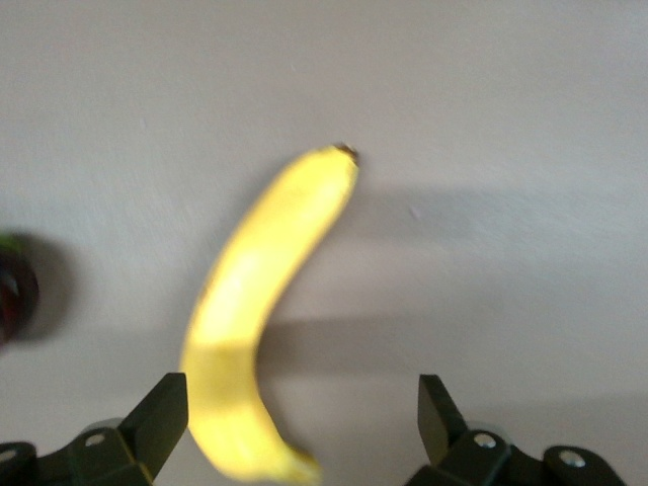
Any idea how far the surface at (146, 25) is from the banana seen at (259, 325)? Tell me briefly.
Just about 17.2 cm.
From the camera's point of view, is the surface at (424, 308) or the banana seen at (259, 325) farther away? Answer in a sentence.
The farther one is the surface at (424, 308).
I'm trying to figure out if the surface at (466, 76) or the surface at (428, 472) is closer to the camera. Which? Answer in a sentence.
The surface at (428, 472) is nearer.
Please give distance of the surface at (466, 76) from the surface at (152, 277). Tell me briefly.
Roughly 21.6 cm in a straight line.
Any idea how far the surface at (424, 308) is from the surface at (146, 74)? Answer in a sentence.
They're about 20.6 cm apart.
If I'm looking through this camera, how far away is the surface at (152, 277)? Tell me briefly.
Estimated at 22.1 cm.
distance from camera to the surface at (146, 74)? Tell me briefly.
Maybe 21.2 cm.
Could you tell me how far apart the surface at (428, 472) and the surface at (421, 61) really are? Tell me briefly.
Close to 21.5 cm.
